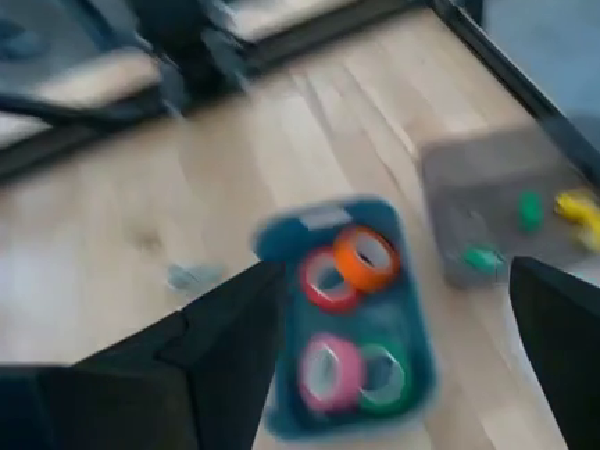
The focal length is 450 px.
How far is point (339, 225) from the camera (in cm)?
46.5
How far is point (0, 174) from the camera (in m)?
0.63
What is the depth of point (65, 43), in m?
2.20
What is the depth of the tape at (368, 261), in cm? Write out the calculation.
Real span: about 5.7 cm
Opposite edges: (345, 277), (384, 238)
Span in pixels = sqrt((384 - 345)^2 + (277 - 238)^2) = 55 px
Distance from the camera = focal length * real span / span in pixels = 450 * 5.7 / 55 = 46.6 cm
